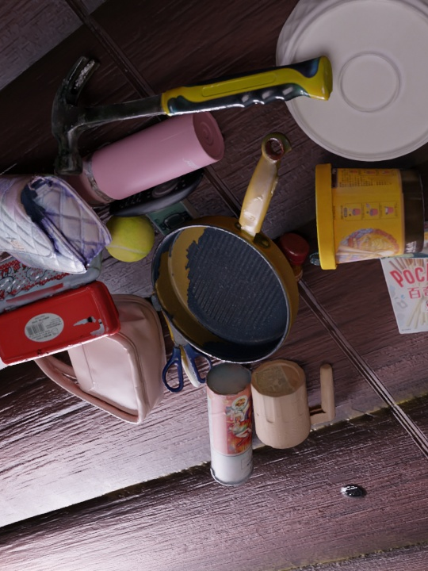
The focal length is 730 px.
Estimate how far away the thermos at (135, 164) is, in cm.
84.8
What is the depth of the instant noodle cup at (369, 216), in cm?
81.7
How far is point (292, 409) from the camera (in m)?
1.024
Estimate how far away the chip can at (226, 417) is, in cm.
112.7
